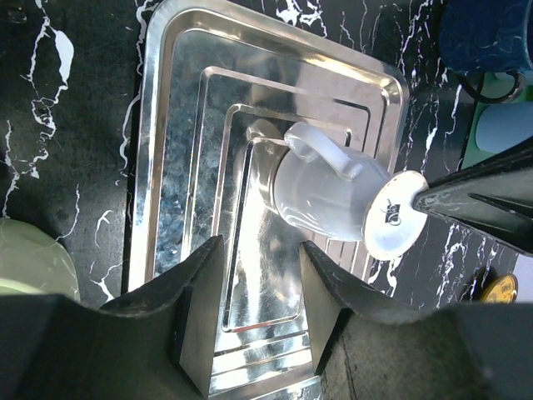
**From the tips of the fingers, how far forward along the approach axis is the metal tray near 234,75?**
14.3 cm

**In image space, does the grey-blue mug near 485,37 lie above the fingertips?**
yes

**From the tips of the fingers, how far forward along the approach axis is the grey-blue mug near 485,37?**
23.7 cm

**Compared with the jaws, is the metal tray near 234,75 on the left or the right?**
left

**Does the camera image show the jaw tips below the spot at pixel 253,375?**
no

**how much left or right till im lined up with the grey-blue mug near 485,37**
right: 20.8 cm

